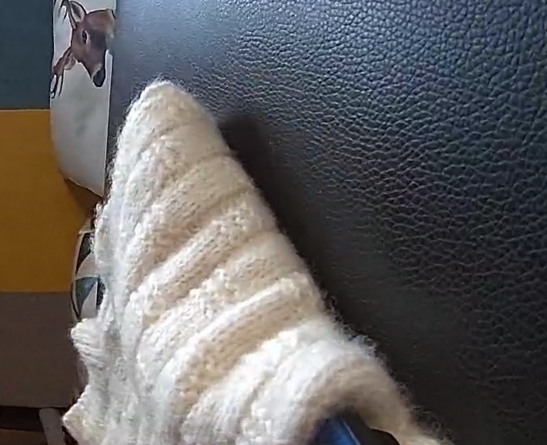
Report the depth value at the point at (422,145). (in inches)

4.0

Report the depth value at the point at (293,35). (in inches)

5.2

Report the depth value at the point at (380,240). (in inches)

4.5

